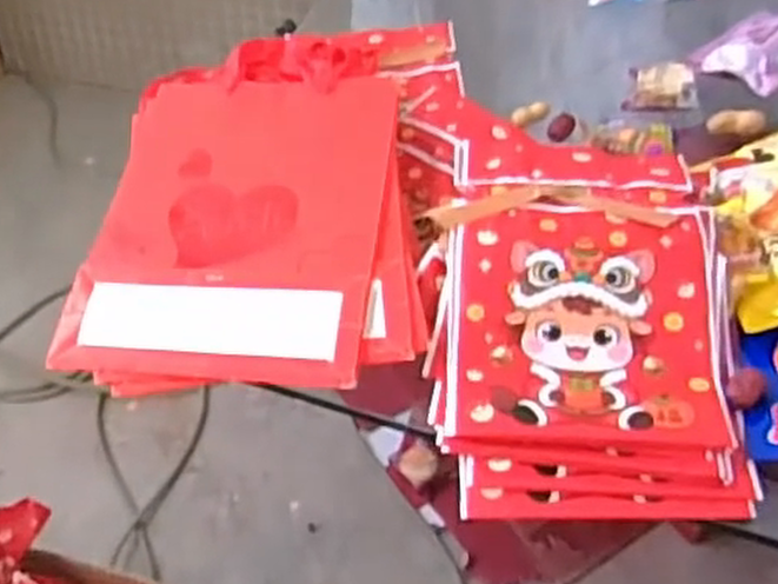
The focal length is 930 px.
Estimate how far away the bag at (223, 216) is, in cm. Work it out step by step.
Edge pixels: (252, 42), (254, 384)
Real span ≈ 24.0 cm
Span in the image = √((254 − 252)² + (384 − 42)²) = 342 px
Depth = focal length × real span ÷ span in the image = 930 × 24.0 ÷ 342 = 65.3 cm
